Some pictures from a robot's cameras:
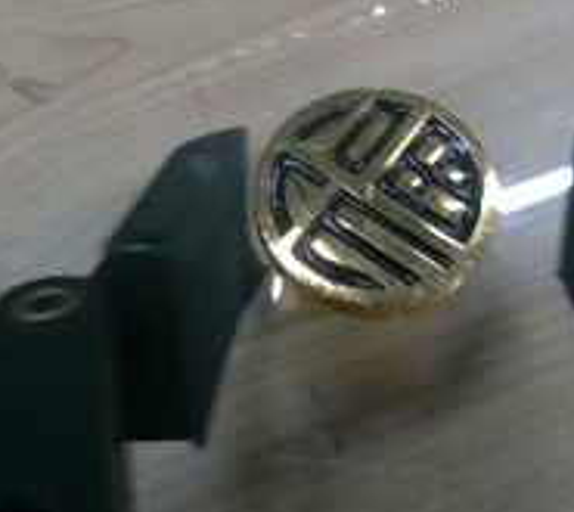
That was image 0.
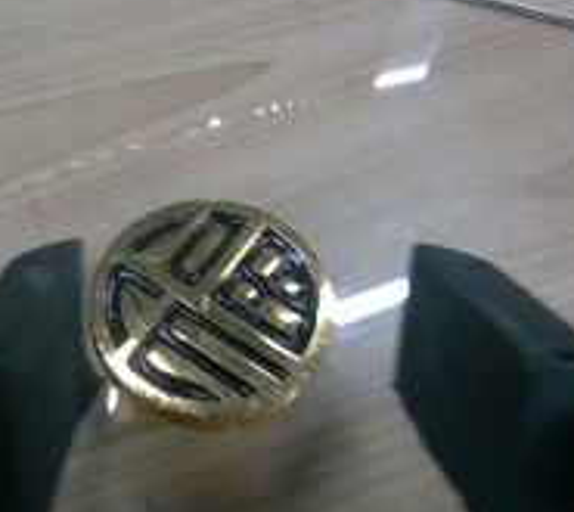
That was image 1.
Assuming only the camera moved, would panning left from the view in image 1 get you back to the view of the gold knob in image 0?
yes

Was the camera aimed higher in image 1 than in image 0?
yes

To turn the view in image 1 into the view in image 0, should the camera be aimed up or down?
down

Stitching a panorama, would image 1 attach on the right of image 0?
yes

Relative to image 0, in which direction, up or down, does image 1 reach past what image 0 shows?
up

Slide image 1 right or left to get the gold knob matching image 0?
right

